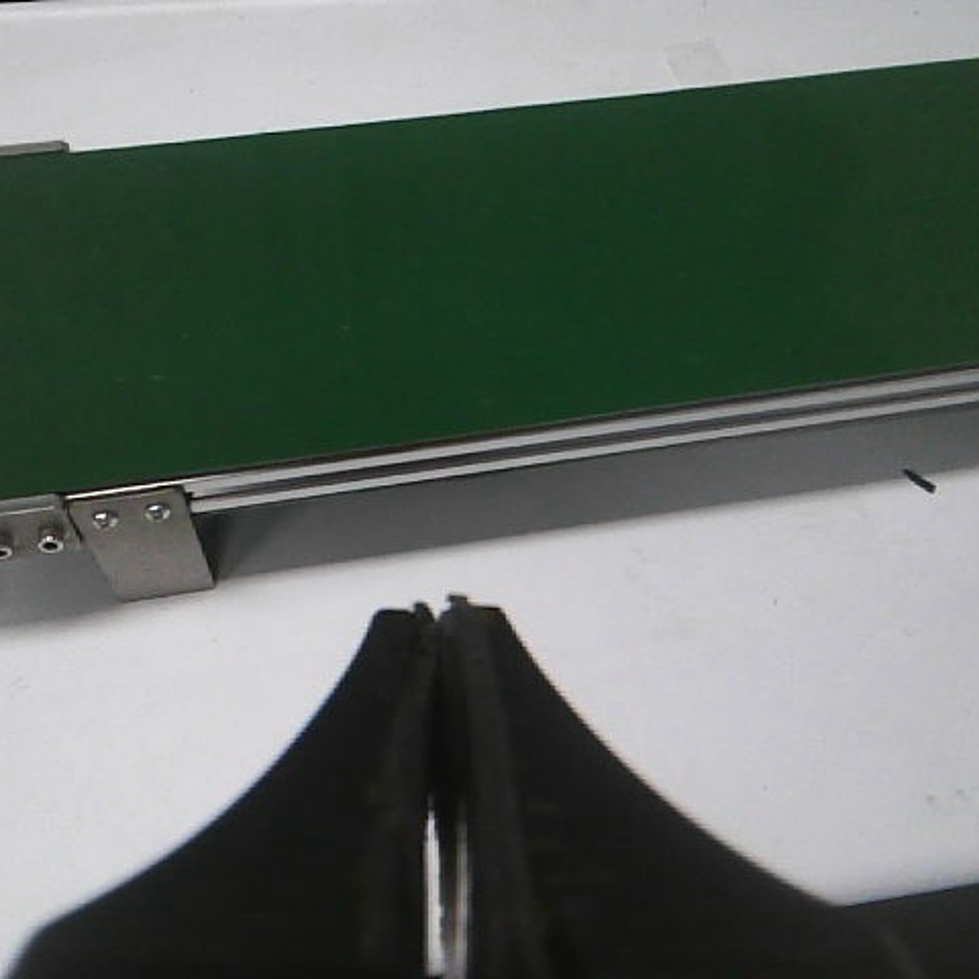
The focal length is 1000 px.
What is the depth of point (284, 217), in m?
0.363
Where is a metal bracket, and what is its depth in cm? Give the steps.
Position in the image: (141, 539)
Endpoints: (91, 550), (196, 533)
Size in pixels = sqrt((196 - 91)^2 + (550 - 533)^2) = 106 px
Physical size ≈ 3.3 cm
Depth = focal length * physical size / size in pixels = 1000 * 3.3 / 106 = 31.1 cm
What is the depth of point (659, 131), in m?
0.393
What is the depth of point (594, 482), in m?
0.388
